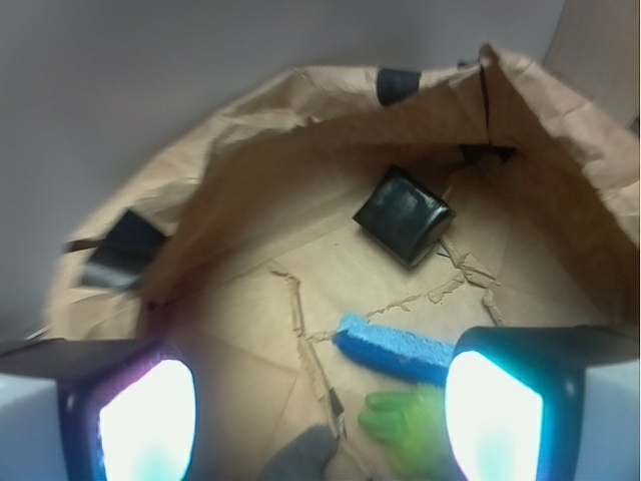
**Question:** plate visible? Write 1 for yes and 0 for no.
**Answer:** 0

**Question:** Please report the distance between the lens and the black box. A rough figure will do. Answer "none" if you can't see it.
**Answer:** Estimated at 194 mm.

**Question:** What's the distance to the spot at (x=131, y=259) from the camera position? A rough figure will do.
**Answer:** 131 mm or so.

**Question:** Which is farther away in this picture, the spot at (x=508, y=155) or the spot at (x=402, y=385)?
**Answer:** The spot at (x=508, y=155), it's more distant.

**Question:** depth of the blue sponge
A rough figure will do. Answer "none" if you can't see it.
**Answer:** Depth: 164 mm.

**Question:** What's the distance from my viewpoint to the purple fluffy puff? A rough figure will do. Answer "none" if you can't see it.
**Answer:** none

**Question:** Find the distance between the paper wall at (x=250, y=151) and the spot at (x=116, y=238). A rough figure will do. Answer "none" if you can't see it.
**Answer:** They're about 75 mm apart.

